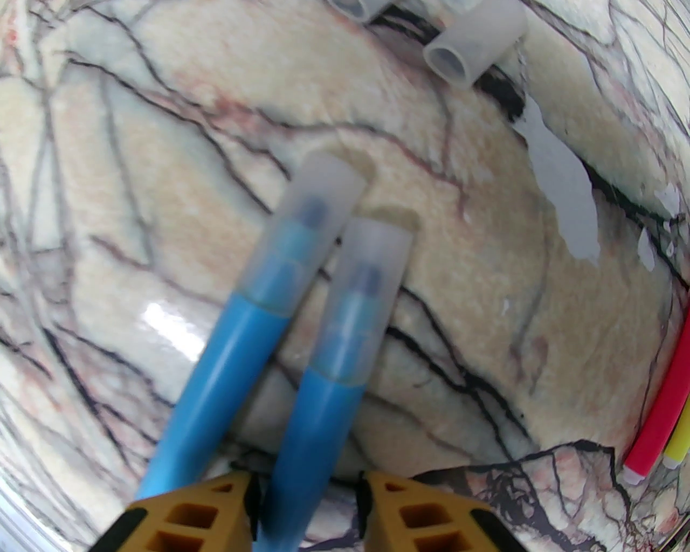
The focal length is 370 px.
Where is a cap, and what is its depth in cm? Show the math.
Position in the image: (374, 254)
Endpoints: (339, 382), (382, 222)
Span in the image = sqrt((382 - 339)^2 + (382 - 222)^2) = 166 px
Real span ≈ 3.7 cm
Distance = focal length * real span / span in the image = 370 * 3.7 / 166 = 8.2 cm
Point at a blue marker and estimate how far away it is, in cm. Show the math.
Position in the image: (315, 207)
Endpoints: (218, 318), (274, 349)
Span in the image = sqrt((274 - 218)^2 + (349 - 318)^2) = 64 px
Real span ≈ 1.5 cm
Distance = focal length * real span / span in the image = 370 * 1.5 / 64 = 8.7 cm
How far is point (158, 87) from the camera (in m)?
0.09
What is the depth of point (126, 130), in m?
0.09
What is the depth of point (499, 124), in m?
0.08
